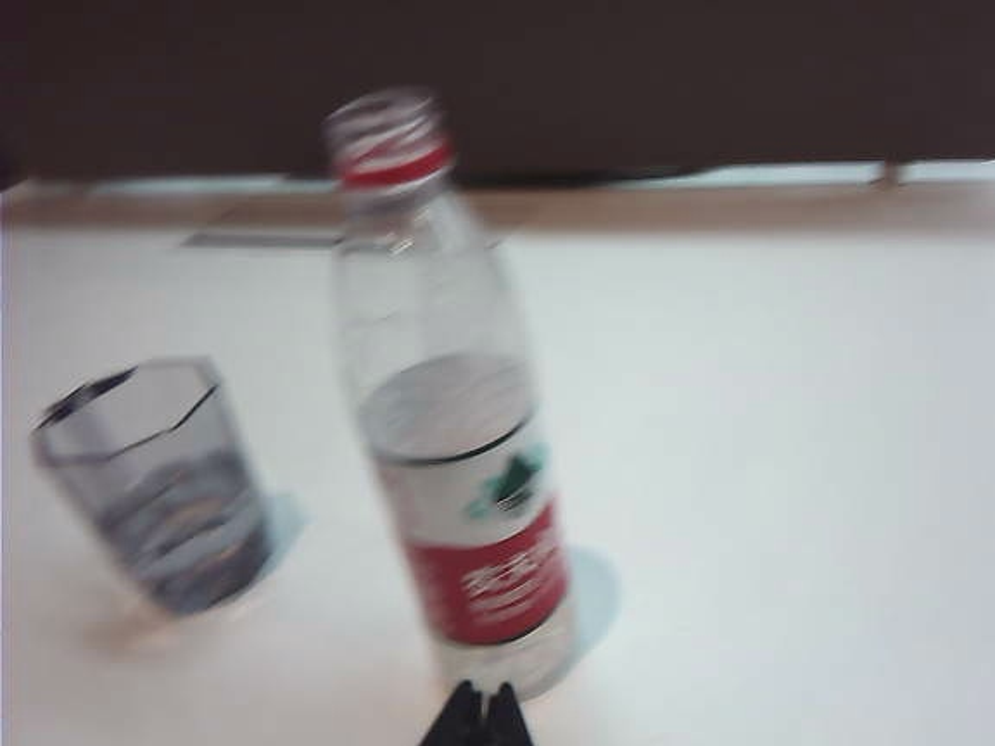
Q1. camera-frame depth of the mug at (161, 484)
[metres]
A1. I'd estimate 0.352 m.

